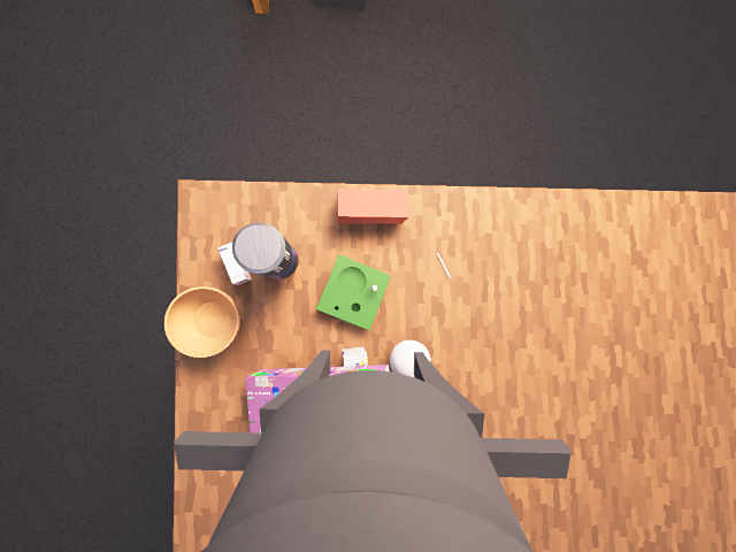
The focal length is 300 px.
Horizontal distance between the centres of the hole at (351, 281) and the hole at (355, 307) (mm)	38 millimeters
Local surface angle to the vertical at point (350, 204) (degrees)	90°
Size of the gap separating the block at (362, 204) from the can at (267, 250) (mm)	74 millimeters
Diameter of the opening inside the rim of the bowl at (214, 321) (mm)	85 millimeters
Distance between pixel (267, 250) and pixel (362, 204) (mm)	162 millimeters
